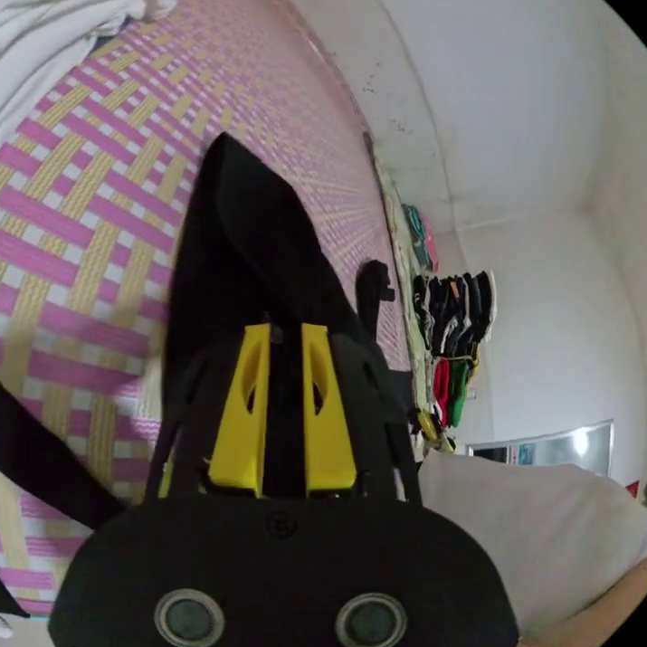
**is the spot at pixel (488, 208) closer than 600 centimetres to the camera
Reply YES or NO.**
YES.

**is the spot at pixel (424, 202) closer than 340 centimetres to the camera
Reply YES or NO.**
YES.

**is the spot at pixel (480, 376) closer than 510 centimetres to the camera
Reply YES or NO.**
YES.

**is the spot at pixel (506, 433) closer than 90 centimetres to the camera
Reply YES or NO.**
NO.

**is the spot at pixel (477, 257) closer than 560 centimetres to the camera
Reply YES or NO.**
YES.

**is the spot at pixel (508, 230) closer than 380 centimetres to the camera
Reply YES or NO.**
YES.

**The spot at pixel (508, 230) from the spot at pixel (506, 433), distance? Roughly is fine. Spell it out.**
Two hundred thirty centimetres.

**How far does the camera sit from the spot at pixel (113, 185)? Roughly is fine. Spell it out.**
Fourteen centimetres.

